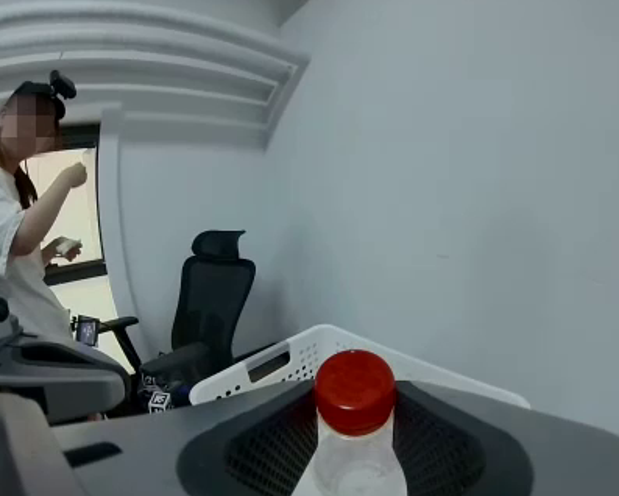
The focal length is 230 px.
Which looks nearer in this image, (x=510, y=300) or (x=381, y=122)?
(x=510, y=300)

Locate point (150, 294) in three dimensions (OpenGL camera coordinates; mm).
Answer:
(-974, -261, -1346)

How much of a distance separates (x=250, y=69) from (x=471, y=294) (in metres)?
1.52

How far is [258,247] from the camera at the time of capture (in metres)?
1.65

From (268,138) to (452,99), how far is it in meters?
1.17

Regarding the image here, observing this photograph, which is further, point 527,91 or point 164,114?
point 164,114

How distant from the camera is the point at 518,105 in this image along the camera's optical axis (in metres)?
0.44

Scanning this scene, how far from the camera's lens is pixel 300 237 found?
1349mm

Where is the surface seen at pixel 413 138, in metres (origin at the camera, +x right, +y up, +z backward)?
(0.344, 0.387, -0.721)

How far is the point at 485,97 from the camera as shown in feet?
1.66

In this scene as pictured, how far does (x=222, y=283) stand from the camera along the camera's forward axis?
1.14m

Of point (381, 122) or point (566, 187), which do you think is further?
point (381, 122)

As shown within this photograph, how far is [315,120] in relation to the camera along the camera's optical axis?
3.672 ft

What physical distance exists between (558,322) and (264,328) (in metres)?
1.76

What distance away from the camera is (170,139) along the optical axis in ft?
4.16

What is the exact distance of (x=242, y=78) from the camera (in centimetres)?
129.2

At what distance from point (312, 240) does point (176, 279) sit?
2.886 ft
